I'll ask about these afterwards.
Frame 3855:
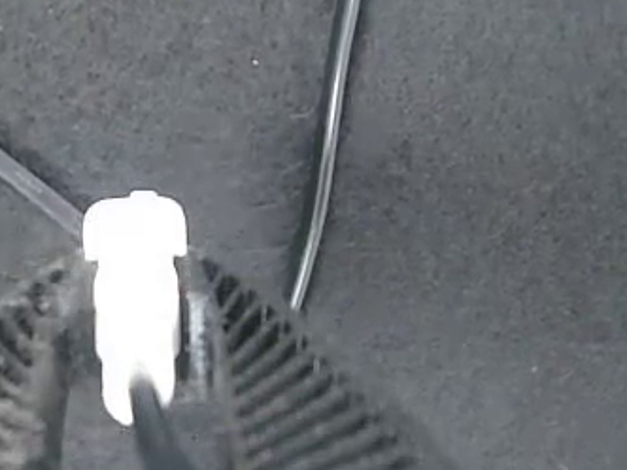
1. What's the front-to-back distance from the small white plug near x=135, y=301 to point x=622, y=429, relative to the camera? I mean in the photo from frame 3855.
My estimate is 3 inches.
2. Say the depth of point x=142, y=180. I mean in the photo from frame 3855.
I'd say 7 inches.
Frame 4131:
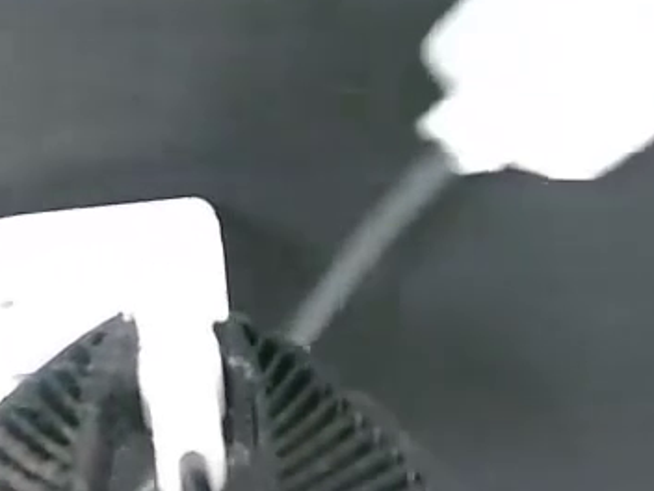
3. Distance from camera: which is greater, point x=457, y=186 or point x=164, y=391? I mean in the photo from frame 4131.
Probably point x=457, y=186.
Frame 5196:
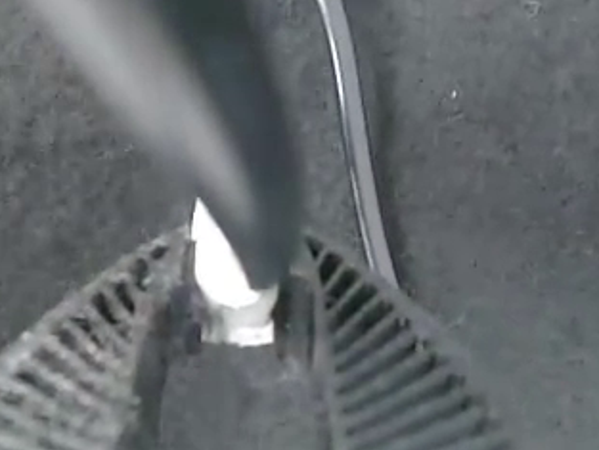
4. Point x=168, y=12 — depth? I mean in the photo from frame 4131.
Depth: 5 inches.
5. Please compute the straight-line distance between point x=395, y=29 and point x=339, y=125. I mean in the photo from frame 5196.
Just about 1 inch.
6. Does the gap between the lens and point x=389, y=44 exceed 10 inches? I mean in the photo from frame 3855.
No.
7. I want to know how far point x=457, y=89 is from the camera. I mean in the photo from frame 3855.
Estimated at 7 inches.
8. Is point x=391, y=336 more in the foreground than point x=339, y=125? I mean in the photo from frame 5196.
Yes.
